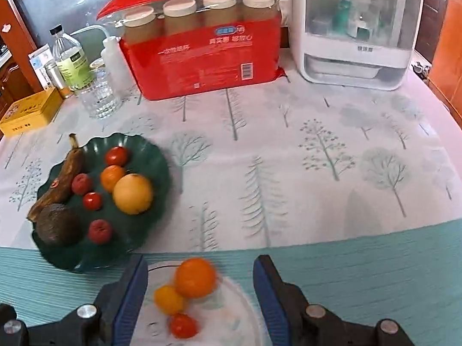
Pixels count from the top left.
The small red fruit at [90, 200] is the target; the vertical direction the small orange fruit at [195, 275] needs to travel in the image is up.
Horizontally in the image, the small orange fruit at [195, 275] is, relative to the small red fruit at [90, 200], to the right.
